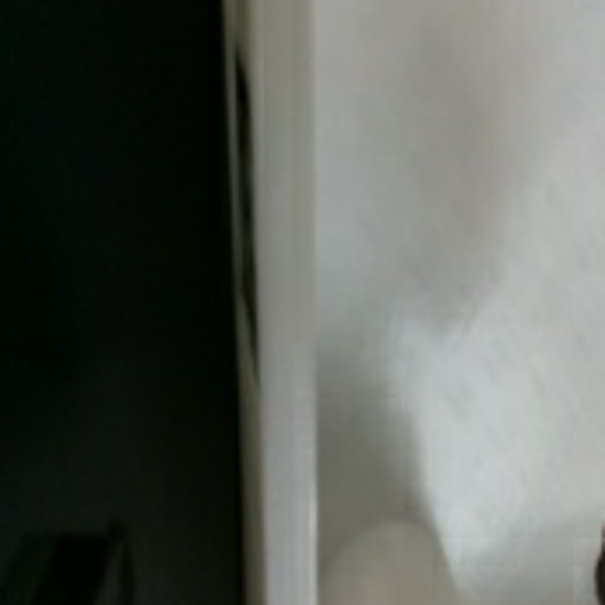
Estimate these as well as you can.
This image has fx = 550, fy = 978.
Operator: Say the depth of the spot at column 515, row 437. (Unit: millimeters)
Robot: 109 mm, roughly.
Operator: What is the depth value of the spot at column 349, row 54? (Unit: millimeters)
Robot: It's about 84 mm away.
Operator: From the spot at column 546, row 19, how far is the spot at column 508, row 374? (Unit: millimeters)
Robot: It's about 37 mm.
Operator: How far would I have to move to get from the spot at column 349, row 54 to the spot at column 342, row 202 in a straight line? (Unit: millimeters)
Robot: Roughly 13 mm in a straight line.
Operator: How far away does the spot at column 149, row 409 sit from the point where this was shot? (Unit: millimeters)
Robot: 94 mm.
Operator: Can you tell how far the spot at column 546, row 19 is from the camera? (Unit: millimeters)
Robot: Around 89 mm.
